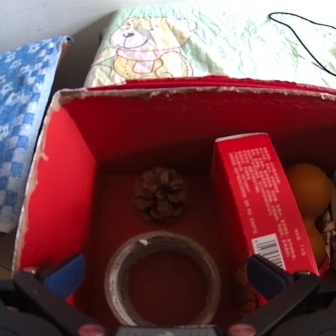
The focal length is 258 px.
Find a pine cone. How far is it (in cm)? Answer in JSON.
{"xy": [160, 194], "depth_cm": 23.1}
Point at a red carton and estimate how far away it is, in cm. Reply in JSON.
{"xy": [260, 206], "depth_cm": 17.0}
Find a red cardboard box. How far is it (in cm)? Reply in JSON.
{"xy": [57, 185], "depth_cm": 17.5}
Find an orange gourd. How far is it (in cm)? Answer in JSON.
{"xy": [307, 189], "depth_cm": 20.2}
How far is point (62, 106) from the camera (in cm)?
17.6
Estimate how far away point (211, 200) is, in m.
0.254
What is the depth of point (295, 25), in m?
0.431
